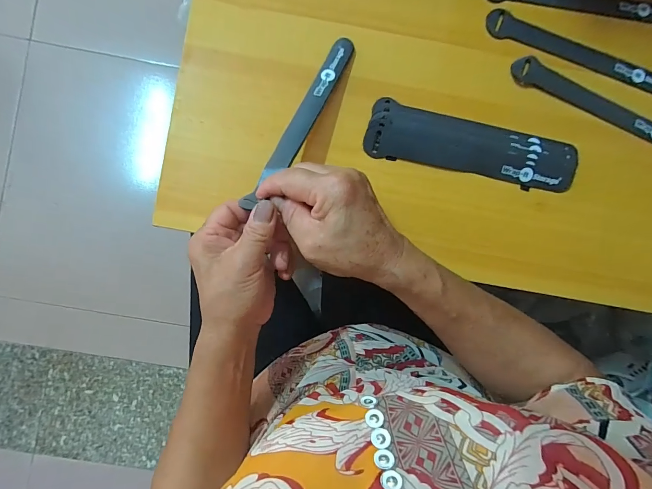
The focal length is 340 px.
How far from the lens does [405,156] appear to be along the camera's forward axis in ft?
1.100

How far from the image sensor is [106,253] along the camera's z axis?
0.790m

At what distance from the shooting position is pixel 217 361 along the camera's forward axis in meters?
0.259

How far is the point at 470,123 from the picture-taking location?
1.121 feet

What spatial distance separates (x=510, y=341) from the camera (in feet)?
0.906

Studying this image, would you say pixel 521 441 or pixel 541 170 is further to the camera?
pixel 541 170

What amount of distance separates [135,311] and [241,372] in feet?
2.191

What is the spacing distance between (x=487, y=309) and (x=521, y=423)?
0.302 feet

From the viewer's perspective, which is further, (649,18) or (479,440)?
(649,18)

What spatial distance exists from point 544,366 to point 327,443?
0.612 ft

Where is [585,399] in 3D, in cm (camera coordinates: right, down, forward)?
(18.8, 11.4, 25.3)

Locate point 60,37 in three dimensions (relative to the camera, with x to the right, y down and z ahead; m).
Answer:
(-0.633, -0.489, 0.818)

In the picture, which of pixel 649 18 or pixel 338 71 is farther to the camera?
pixel 649 18

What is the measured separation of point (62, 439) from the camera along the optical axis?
2.481 ft

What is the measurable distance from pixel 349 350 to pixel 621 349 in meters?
0.791

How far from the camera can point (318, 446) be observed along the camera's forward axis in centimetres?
21.0

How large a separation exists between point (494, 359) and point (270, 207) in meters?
0.216

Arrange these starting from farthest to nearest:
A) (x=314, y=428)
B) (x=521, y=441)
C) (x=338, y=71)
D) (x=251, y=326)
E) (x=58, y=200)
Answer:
(x=58, y=200)
(x=338, y=71)
(x=251, y=326)
(x=314, y=428)
(x=521, y=441)

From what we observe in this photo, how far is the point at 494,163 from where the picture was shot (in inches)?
13.33

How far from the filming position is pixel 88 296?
29.71 inches

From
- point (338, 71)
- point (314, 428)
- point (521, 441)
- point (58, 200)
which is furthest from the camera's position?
point (58, 200)

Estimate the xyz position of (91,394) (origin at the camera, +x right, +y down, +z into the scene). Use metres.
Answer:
(-0.563, 0.360, 0.772)

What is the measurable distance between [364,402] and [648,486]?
0.148 metres
